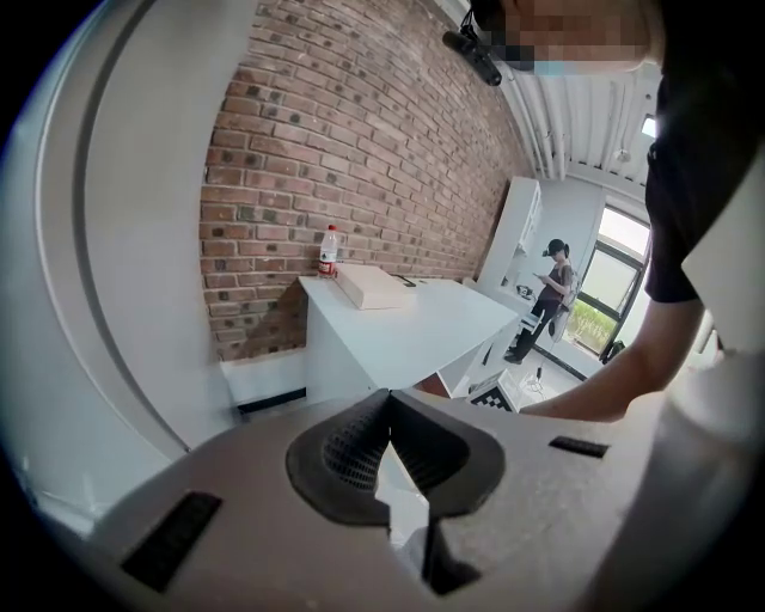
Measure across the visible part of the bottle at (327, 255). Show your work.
Real span ≈ 21.5 cm
Opposite edges: (325, 278), (331, 224)
Apparent span = √((331 − 325)² + (278 − 224)²) = 54 px
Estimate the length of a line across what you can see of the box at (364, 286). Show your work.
Real span ≈ 25.3 cm
Opposite edges: (340, 286), (403, 286)
Apparent span = 403 − 340 = 63 px
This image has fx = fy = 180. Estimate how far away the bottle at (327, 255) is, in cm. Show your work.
Depth = focal length × real span ÷ apparent span = 180 × 21.5 ÷ 54 = 71.7 cm
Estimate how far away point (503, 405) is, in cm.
23.5
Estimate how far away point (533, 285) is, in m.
2.34
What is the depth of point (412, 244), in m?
1.06
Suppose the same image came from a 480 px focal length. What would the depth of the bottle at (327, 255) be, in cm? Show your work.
Depth = focal length × real span ÷ apparent span = 480 × 21.5 ÷ 54 = 191.1 cm
